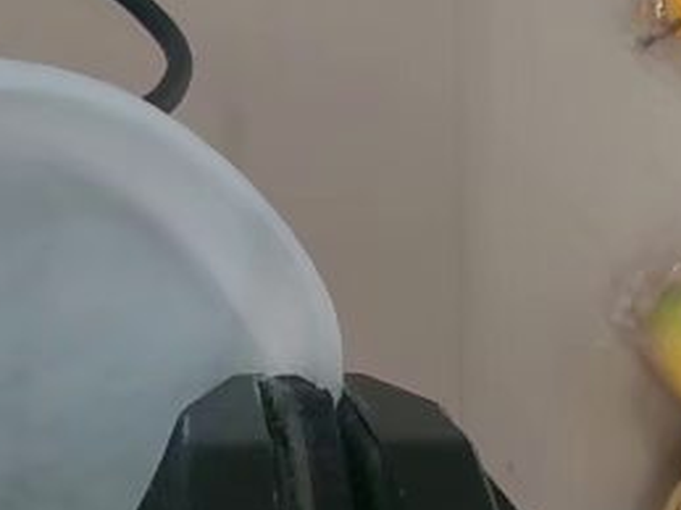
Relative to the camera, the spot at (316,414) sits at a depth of 0.095 m.
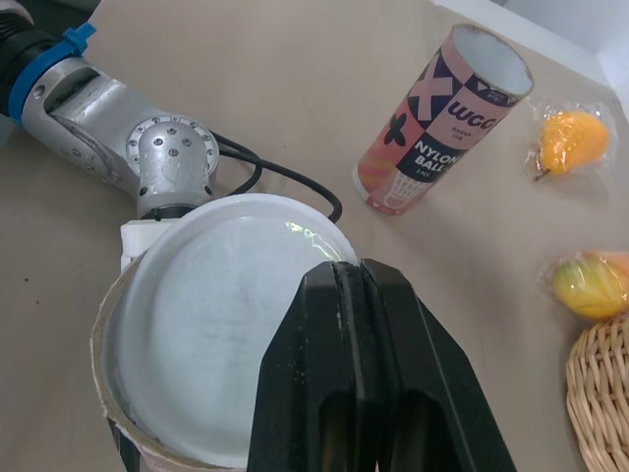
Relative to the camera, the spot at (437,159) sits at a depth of 0.297 m.
